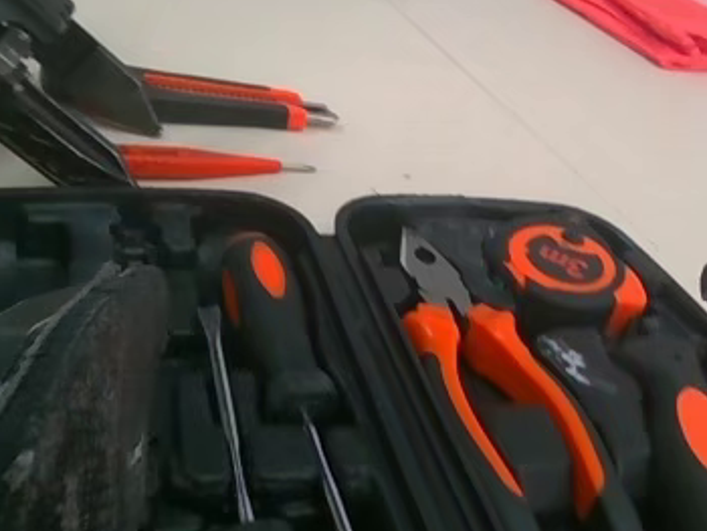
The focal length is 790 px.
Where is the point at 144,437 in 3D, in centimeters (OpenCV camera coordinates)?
(-2.3, 1.9, 9.1)

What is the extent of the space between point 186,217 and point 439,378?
0.118 m

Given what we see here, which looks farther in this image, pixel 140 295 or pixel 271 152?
pixel 271 152

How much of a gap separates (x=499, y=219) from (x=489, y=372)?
0.096 meters

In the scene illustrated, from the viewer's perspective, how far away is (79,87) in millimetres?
383

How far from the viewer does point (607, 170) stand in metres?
0.493

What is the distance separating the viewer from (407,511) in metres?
0.220

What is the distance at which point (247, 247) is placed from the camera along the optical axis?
295mm

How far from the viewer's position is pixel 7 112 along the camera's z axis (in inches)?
12.43

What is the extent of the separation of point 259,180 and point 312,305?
0.125m

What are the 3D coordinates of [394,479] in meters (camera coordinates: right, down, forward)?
(0.011, 0.059, 0.228)

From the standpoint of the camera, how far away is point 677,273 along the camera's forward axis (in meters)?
0.409

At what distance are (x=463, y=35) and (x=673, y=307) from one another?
0.391m

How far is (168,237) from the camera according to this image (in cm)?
29.9

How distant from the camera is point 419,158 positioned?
0.448 meters

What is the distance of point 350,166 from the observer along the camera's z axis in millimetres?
423

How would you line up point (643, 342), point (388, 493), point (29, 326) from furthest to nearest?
point (643, 342), point (388, 493), point (29, 326)

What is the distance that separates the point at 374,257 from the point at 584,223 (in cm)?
10.3

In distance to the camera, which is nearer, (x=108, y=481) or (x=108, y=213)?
(x=108, y=481)

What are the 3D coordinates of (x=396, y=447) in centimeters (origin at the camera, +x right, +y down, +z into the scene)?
(1.2, 5.1, 23.1)

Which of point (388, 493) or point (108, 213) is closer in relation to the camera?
point (388, 493)

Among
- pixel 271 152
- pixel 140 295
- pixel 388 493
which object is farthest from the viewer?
pixel 271 152

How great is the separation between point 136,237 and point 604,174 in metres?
0.307
